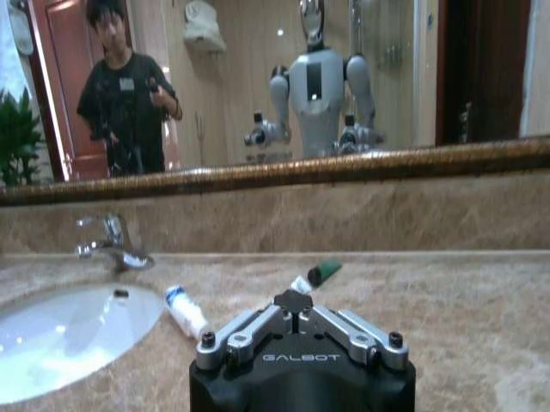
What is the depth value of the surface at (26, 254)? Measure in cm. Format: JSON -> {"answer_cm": 92.5}
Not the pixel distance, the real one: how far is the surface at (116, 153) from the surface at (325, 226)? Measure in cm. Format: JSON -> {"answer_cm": 142.5}
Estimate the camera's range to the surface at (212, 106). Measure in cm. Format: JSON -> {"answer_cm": 282.3}
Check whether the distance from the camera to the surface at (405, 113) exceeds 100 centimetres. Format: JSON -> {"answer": true}
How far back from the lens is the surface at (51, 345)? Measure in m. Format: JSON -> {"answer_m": 0.539}
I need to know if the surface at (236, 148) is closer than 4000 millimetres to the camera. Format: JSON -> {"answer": true}
